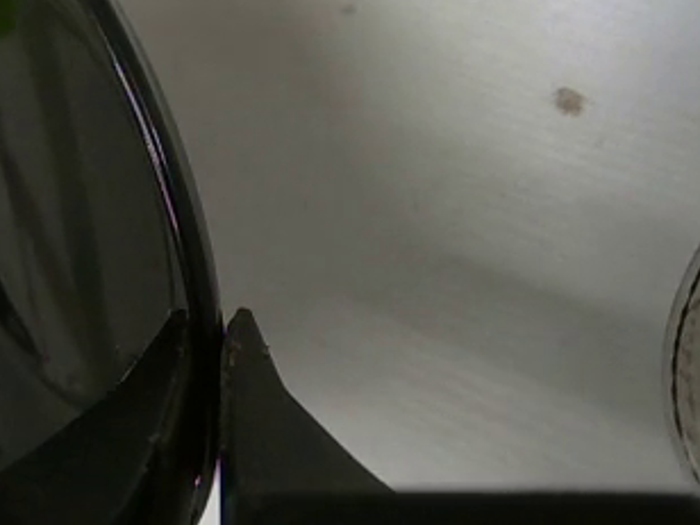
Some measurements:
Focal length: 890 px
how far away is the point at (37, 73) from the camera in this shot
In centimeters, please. The point at (37, 73) sits about 16.8 cm away.
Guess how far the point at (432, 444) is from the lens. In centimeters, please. Roughly 23.9 cm.
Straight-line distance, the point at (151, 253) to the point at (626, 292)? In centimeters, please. Close to 10.6 cm.
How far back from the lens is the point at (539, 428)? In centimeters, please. It's about 22.5 cm away.
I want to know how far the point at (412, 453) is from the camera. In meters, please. Its depth is about 0.243 m.
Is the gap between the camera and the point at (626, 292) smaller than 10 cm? no
